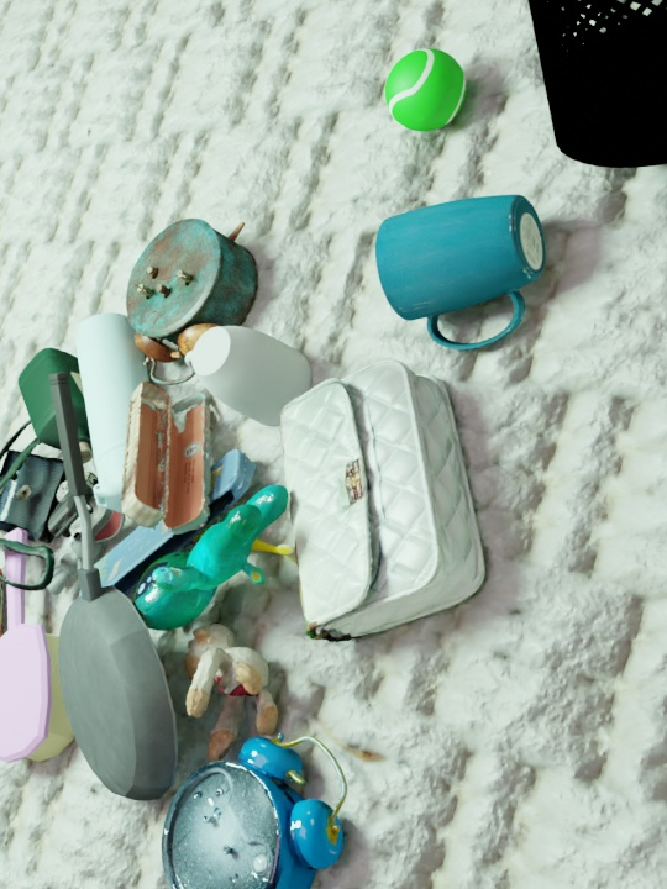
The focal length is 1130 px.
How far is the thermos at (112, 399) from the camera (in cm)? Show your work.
Edge pixels: (94, 314), (122, 512)
True size across the line of sight ≈ 19.1 cm
Size in the image = √((122 − 94)² + (512 − 314)²) = 200 px
Depth = focal length × true size / size in the image = 1130 × 19.1 / 200 = 107.9 cm
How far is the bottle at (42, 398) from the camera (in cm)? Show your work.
Edge pixels: (43, 348), (59, 447)
True size across the line of sight ≈ 10.1 cm
Size in the image = √((59 − 43)² + (447 − 348)²) = 100 px
Depth = focal length × true size / size in the image = 1130 × 10.1 / 100 = 114.1 cm
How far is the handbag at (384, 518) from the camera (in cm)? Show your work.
Edge pixels: (357, 371), (407, 624)
True size across the line of sight ≈ 19.2 cm
Size in the image = √((407 − 357)² + (624 − 371)²) = 258 px
Depth = focal length × true size / size in the image = 1130 × 19.2 / 258 = 84.1 cm
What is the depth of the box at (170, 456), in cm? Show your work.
Edge pixels: (158, 384), (145, 527)
True size across the line of sight ≈ 12.4 cm
Size in the image = √((158 − 145)² + (527 − 384)²) = 144 px
Depth = focal length × true size / size in the image = 1130 × 12.4 / 144 = 97.3 cm
